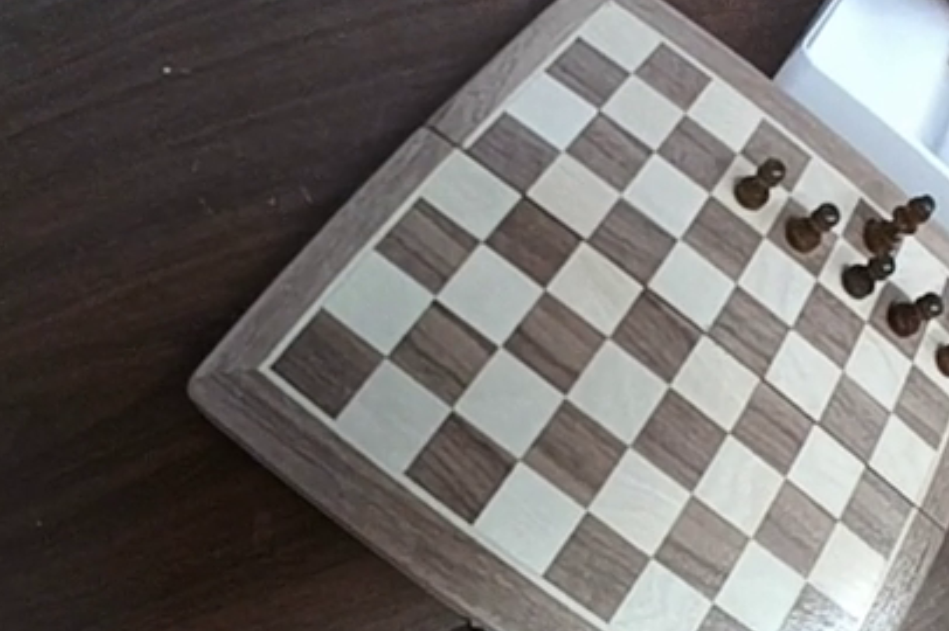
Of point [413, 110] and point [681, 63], point [681, 63] is higher.
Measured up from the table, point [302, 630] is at 0 cm.
